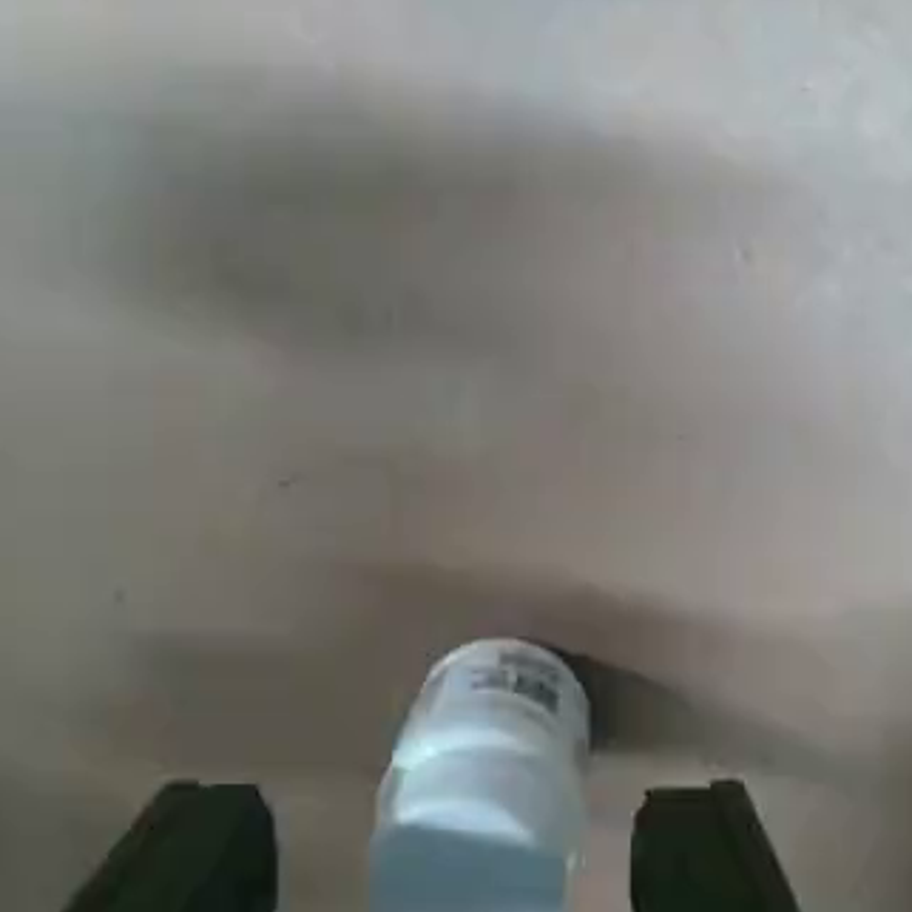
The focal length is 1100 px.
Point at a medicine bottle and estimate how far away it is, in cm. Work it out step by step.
Location: (481, 811)
Edges: (380, 794), (582, 822)
Apparent size = √((582 - 380)² + (822 - 794)²) = 204 px
True size ≈ 3.0 cm
Depth = focal length · true size / apparent size = 1100 · 3.0 / 204 = 16.2 cm
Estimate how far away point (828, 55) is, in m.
0.177
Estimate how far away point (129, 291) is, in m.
0.196
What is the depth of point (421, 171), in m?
0.187
